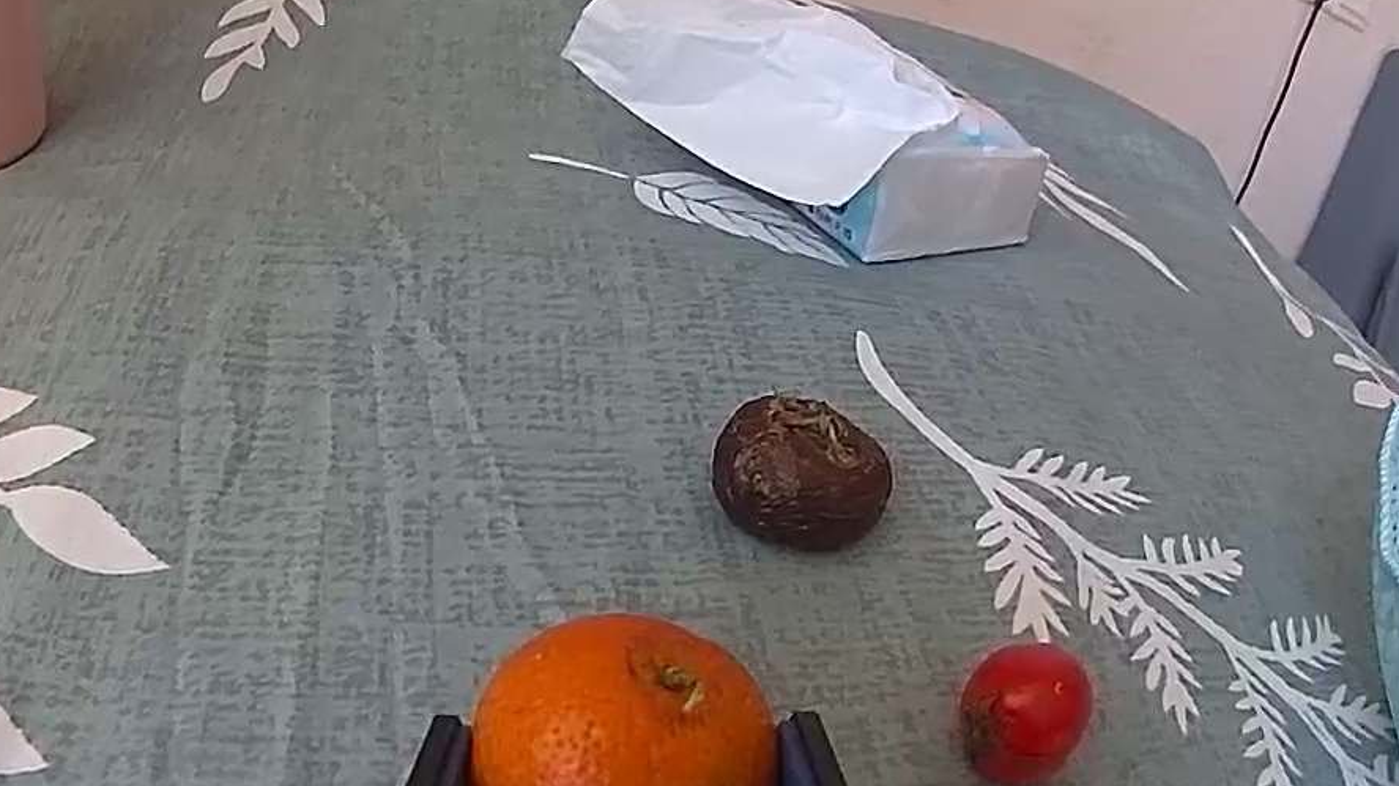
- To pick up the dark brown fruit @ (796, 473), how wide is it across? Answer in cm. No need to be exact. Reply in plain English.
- Approximately 4 cm.
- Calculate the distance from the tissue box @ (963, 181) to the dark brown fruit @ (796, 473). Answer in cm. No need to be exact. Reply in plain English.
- About 16 cm apart.
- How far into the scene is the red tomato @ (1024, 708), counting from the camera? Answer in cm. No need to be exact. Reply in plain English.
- Maybe 16 cm.
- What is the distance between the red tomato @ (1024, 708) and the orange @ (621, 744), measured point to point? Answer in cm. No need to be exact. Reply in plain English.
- approx 9 cm
